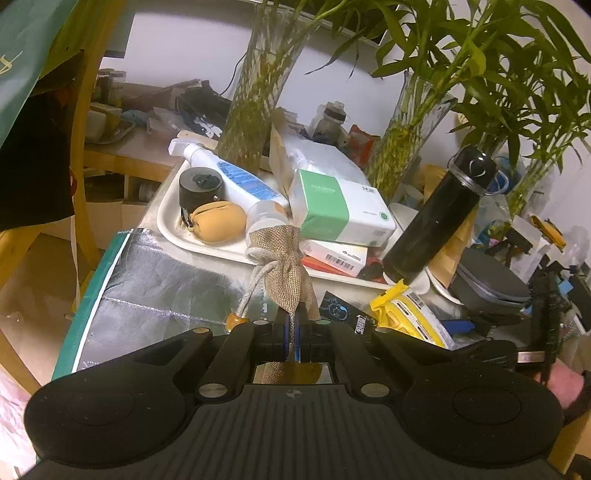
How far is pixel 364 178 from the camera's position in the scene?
1.444ft

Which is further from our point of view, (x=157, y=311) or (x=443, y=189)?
(x=443, y=189)

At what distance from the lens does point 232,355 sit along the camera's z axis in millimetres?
77

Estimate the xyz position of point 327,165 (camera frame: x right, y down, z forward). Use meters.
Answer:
(0.054, -0.129, 0.421)

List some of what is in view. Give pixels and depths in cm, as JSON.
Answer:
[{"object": "tan burlap drawstring pouch", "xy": [286, 266], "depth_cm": 14.8}]

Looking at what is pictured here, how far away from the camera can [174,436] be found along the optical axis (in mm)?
42

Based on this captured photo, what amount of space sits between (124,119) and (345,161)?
63.5 centimetres

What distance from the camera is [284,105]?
84.1 centimetres

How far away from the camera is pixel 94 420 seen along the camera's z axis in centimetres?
3.9

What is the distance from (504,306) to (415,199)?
468mm

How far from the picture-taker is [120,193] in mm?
627

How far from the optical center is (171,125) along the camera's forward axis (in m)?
0.53

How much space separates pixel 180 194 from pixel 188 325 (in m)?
0.17

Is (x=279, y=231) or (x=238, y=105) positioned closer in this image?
(x=279, y=231)

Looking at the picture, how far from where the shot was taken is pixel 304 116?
864mm

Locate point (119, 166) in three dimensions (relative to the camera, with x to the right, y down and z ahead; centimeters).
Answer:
(-42.1, -19.2, 54.6)

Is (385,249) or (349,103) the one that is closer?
(385,249)

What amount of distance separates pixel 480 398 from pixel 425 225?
1.145 ft
